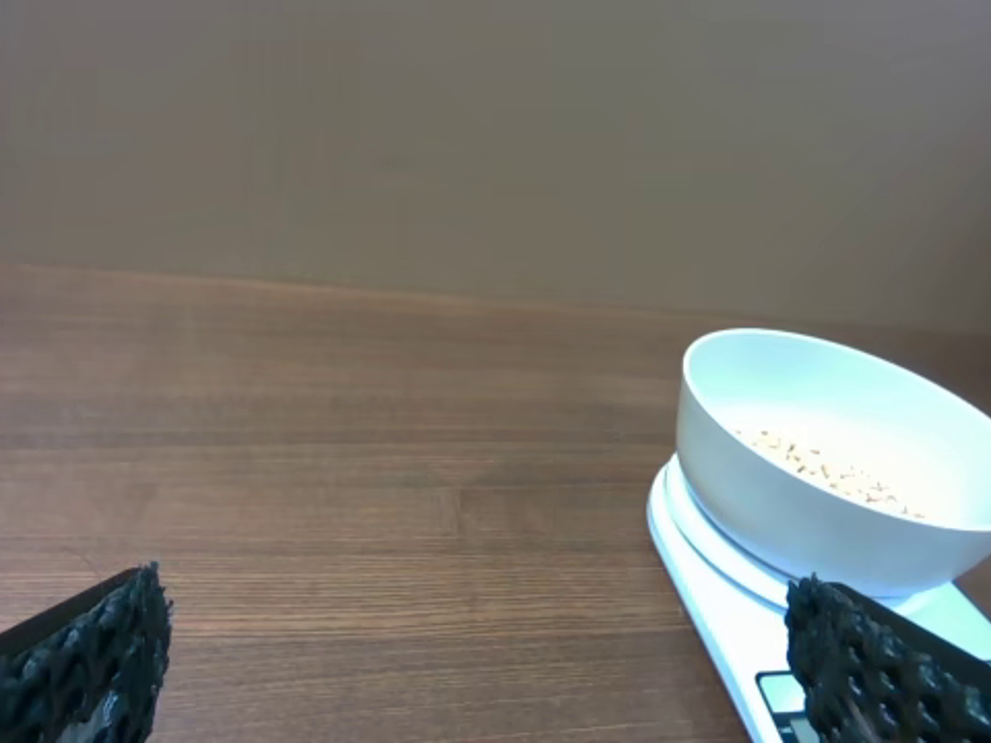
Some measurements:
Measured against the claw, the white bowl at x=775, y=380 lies right.
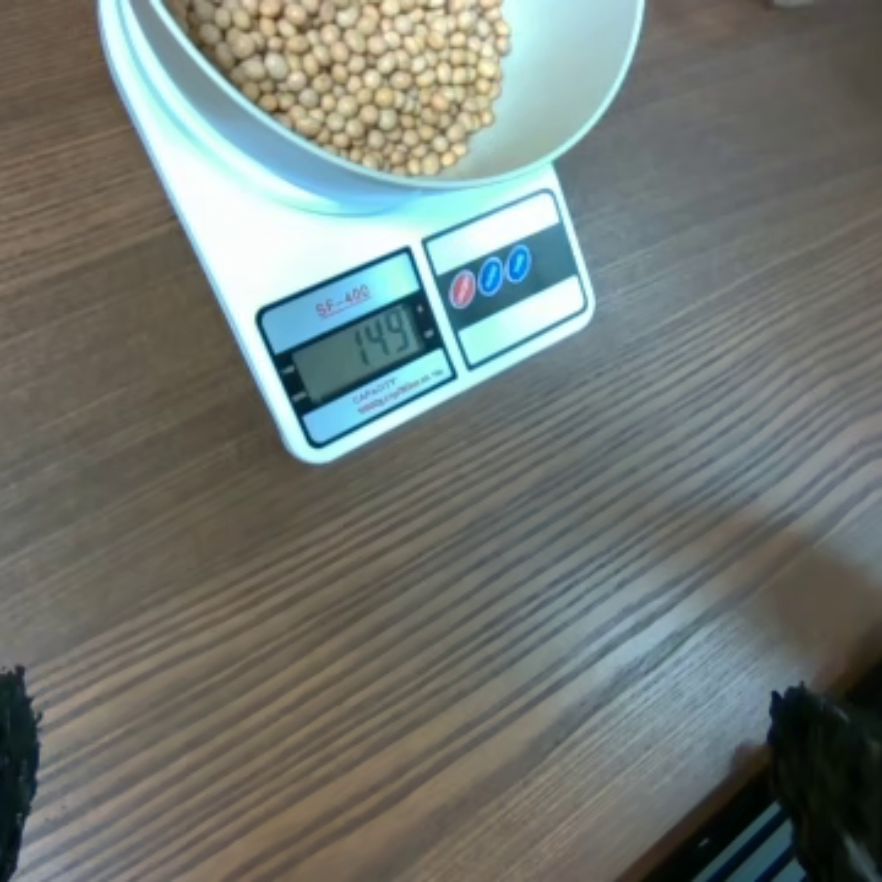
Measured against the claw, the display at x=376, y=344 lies left.
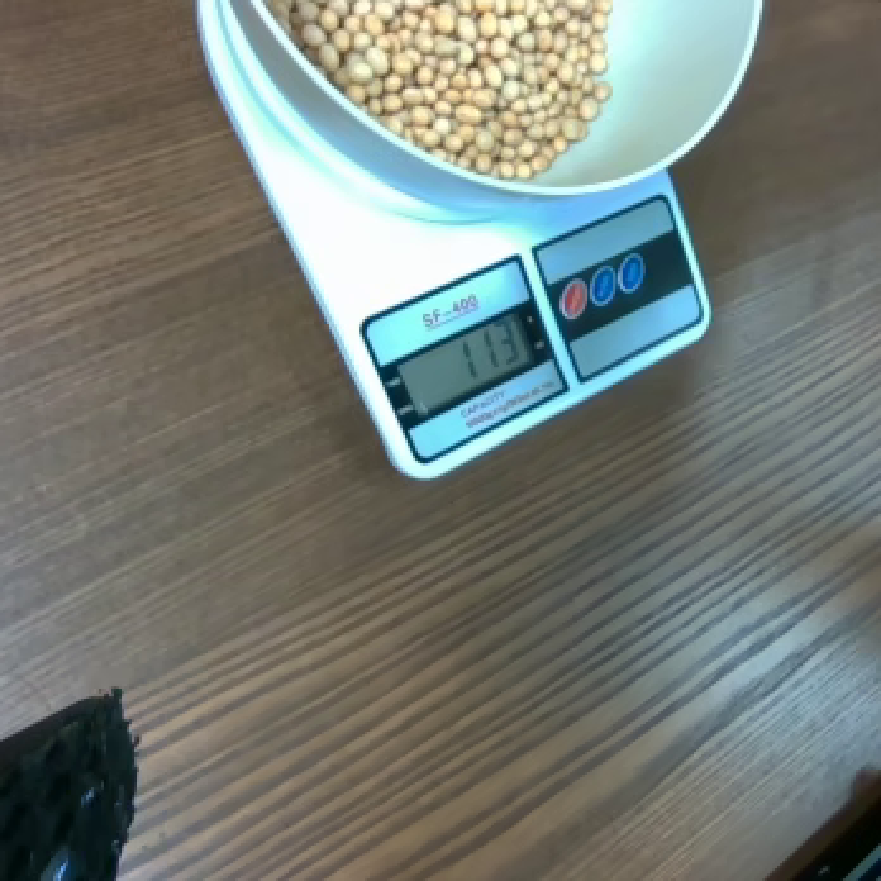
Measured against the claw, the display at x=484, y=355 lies left.
